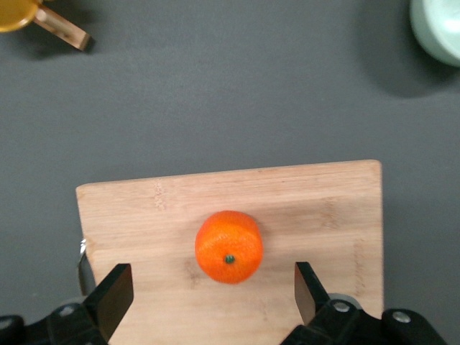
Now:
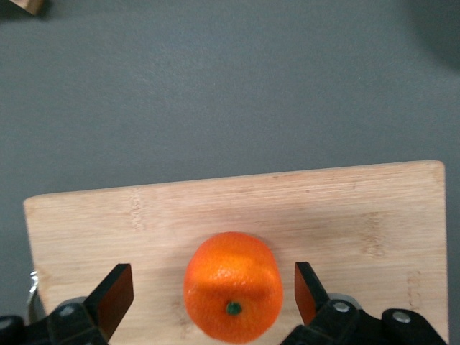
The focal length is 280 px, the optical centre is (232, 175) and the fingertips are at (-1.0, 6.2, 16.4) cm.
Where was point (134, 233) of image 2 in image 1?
[157, 212]
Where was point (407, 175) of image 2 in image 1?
[354, 170]
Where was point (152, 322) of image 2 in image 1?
[169, 276]
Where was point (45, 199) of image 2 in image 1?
[91, 187]
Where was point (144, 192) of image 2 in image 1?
[164, 182]
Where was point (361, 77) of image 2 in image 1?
[323, 98]
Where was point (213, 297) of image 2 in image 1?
[216, 252]
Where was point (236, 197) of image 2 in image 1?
[232, 185]
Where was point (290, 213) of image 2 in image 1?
[270, 197]
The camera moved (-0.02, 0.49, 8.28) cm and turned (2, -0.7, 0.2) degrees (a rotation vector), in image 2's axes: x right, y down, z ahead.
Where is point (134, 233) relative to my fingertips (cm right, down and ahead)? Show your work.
Same point in image 1: (157, 212)
Lens distortion: small
Without the rotation = (157, 212) rotated by (-2, 0.7, -0.2) degrees = (160, 222)
Disparity in x = 160 − 134 = 26 px
Pixels from centre = 160 − 232 = -72 px
Depth = (focal length × move right − pixels from centre × move ahead) ÷ disparity = (280 × (-0.02) − (-72) × 8.28) ÷ 26 = (-5.6 − (-596.16)) ÷ 26 = 590.56 ÷ 26 = 22.7 cm
Right of the camera = (x − centre x) × depth ÷ focal length = (134 − 232) × 22.7 ÷ 280 = -7.9 cm
Down from the camera = (y − centre y) × depth ÷ focal length = (233 − 175) × 22.7 ÷ 280 = 4.7 cm
Offset = (right, down, depth) − fingertips = (-7.9, 4.7, 22.7) − (-1.0, 6.2, 16.4) = (-6.9, -1.5, 6.3) cm
Between the fingers? no
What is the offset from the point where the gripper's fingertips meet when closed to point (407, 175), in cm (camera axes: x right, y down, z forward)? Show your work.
Same point in image 1: (354, 170)
Lens distortion: small
Without the rotation = (354, 170) rotated by (-2, 0.7, -0.2) degrees = (358, 179)
Disparity in x = 358 − 407 = -49 px
Pixels from centre = 358 − 232 = 126 px
Depth = (focal length × move right − pixels from centre × move ahead) ÷ disparity = (280 × (-0.02) − 126 × 8.28) ÷ (-49) = (-5.6 − 1043.28) ÷ (-49) = -1048.88 ÷ (-49) = 21.4 cm
Right of the camera ≈ 13.6 cm
Down from the camera ≈ 0.0 cm
Offset = (right, down, depth) − fingertips = (13.6, 0.0, 21.4) − (-1.0, 6.2, 16.4) = (14.6, -6.2, 5.0) cm
Between the fingers? no
